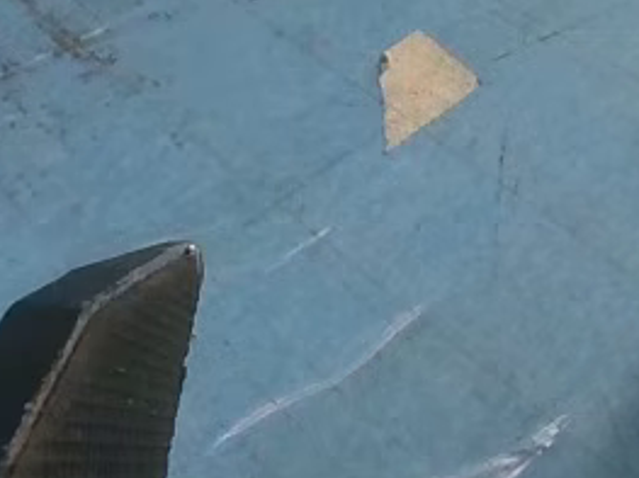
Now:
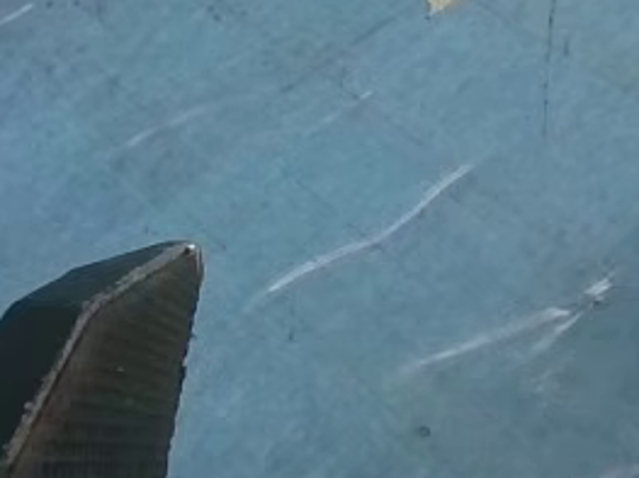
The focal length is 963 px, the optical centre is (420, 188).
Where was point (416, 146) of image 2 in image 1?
[373, 285]
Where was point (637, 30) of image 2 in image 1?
[583, 171]
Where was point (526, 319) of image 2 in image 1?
[478, 465]
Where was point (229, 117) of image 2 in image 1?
hidden
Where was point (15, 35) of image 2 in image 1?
out of view
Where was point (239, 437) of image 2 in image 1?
out of view
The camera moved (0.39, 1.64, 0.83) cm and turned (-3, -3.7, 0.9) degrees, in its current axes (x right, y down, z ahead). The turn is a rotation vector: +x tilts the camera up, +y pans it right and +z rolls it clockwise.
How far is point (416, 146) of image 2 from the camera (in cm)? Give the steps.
Match in image 1: (373, 285)
Lens distortion: small
Corrected for the turn = (373, 285) rotated by (3, 3.7, -0.9) degrees = (436, 234)
Disparity in y = 234 - 146 = 88 px
Pixels from centre = 234 - 188 = 46 px
Depth = (focal length * move down - pixels from centre * move ahead) / disparity = (963 * 1.64 - 46 * 0.83) / 88 = (1579.32 - 38.18) / 88 = 1541.14 / 88 = 17.5 cm
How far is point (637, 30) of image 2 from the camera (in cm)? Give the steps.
Match in image 1: (583, 171)
Lens distortion: small
Corrected for the turn = (583, 171) rotated by (3, 3.7, -0.9) degrees = (648, 117)
Disparity in y = 117 - 30 = 87 px
Pixels from centre = 117 - 188 = -71 px
Depth = (focal length * move down - pixels from centre * move ahead) / disparity = (963 * 1.64 - (-71) * 0.83) / 87 = (1579.32 - (-58.93)) / 87 = 1638.25 / 87 = 18.8 cm
